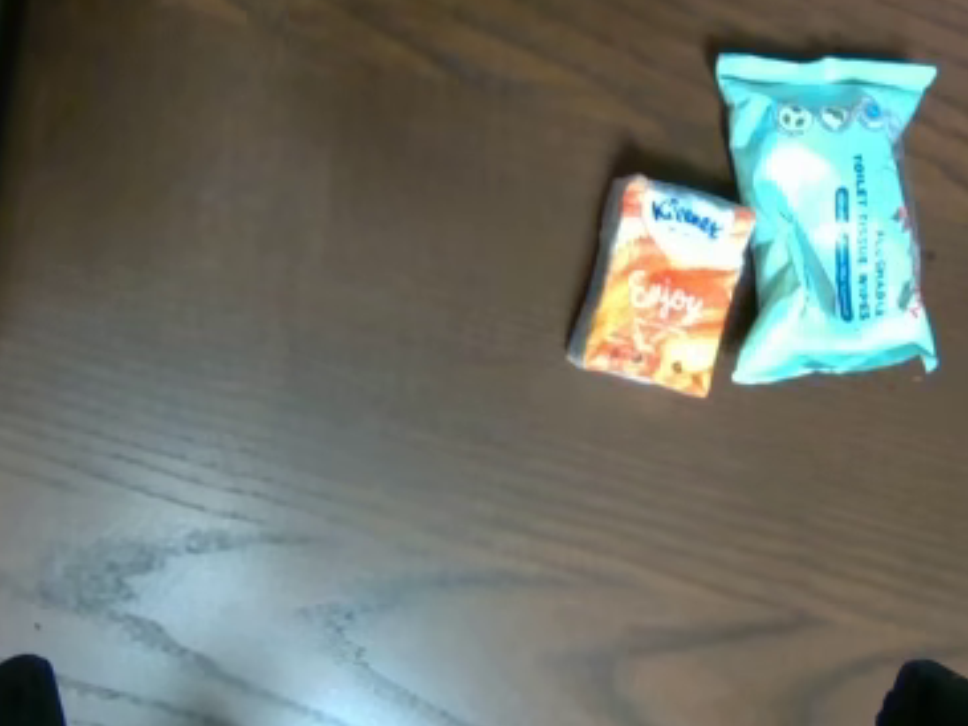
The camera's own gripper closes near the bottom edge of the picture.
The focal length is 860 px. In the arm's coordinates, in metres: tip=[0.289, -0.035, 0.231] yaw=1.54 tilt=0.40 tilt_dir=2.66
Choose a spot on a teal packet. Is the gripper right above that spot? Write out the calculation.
Teal packet: at (820, 112)
Where the gripper would land: (350, 429)
Error right in the picture ≈ 0.166 m
Error up in the picture ≈ 0.119 m
Picture right, in the arm's axes = (cos(yaw), sin(yaw)) = (cos(1.54), sin(1.54)) = (0.031, 1.000)
Picture up, in the arm's axes = (-sin(yaw), cos(yaw)) = (-1.000, 0.031)
Move = error right × picture right + error up × picture up = 0.166 × (0.031, 1.000) + 0.119 × (-1.000, 0.031) = (-0.114, 0.170) m
New position = tip + move = (0.289, -0.035) + (-0.114, 0.170) = (0.175, 0.135) m
Length of the move = √((-0.114)² + 0.170²) = 0.205 m
Lined up (within 0.02 m)? 0.205 ≥ 0.02, so no
